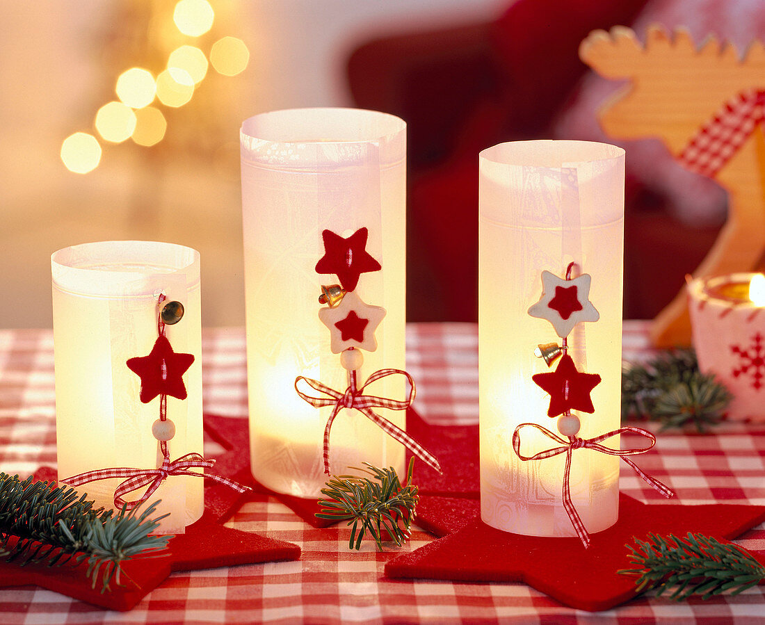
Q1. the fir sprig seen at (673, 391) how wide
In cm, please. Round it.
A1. 7 cm

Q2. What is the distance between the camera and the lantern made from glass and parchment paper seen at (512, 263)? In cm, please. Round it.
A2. 81 cm

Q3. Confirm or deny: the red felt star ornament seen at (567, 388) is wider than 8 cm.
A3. no

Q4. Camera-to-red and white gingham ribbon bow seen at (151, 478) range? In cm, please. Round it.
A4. 82 cm

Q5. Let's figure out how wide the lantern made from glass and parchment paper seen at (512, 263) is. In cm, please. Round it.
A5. 7 cm

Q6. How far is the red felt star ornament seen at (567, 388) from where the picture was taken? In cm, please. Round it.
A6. 80 cm

